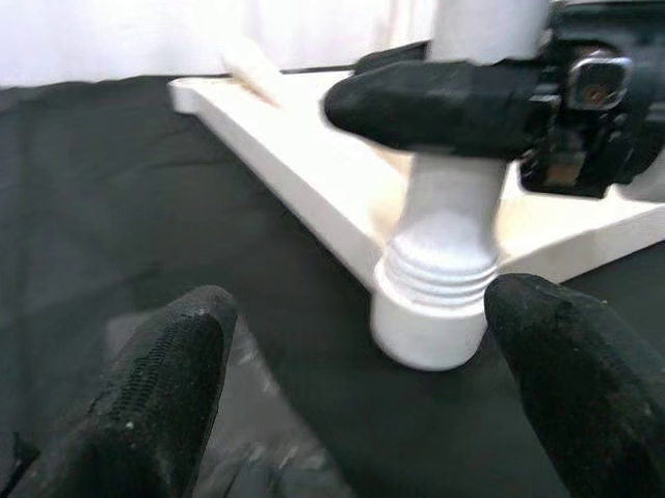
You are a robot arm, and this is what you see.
Is the ribbed round corner socket seen at (442, 275) less than 3 inches out from the lens? (Use "N/A" if it's out of view.)

Nope

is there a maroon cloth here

Nope

